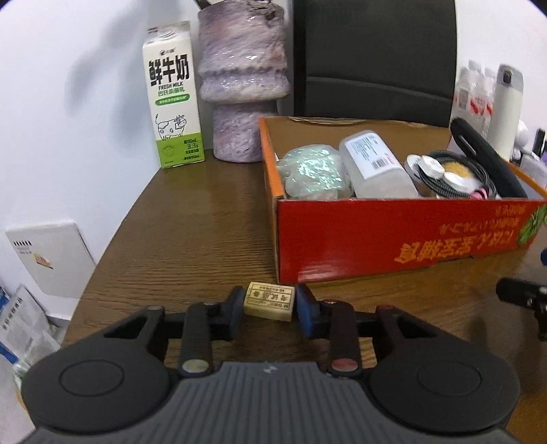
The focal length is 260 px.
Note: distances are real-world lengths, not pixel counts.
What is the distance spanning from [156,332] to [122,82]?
495mm

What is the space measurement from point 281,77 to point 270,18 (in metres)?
0.089

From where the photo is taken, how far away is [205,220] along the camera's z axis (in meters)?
0.255

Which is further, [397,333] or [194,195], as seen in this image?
[194,195]

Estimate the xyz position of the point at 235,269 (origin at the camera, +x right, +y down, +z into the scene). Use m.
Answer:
(-0.028, 0.032, 0.199)

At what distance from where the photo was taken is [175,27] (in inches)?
10.73

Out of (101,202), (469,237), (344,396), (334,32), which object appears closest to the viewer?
(344,396)

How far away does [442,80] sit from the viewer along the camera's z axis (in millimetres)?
286

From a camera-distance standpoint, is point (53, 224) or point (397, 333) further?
point (53, 224)

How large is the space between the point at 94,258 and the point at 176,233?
0.585 metres

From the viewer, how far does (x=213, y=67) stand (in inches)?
11.04

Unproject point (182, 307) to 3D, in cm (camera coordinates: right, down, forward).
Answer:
(-6.4, 5.6, 16.9)

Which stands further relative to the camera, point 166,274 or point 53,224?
point 53,224

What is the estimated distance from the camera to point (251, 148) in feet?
1.171

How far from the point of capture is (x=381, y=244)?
160 millimetres

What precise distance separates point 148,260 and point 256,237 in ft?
0.330

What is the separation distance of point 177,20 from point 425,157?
0.448 m

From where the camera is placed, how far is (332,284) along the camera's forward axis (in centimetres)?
18.2

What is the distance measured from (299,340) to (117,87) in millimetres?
519

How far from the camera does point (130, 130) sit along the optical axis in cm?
43.0

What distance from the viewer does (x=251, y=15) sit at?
0.238 meters

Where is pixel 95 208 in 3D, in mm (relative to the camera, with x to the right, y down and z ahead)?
(-438, -51, 529)

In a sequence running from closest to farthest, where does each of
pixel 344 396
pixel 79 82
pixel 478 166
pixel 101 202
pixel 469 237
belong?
pixel 344 396 < pixel 469 237 < pixel 478 166 < pixel 79 82 < pixel 101 202
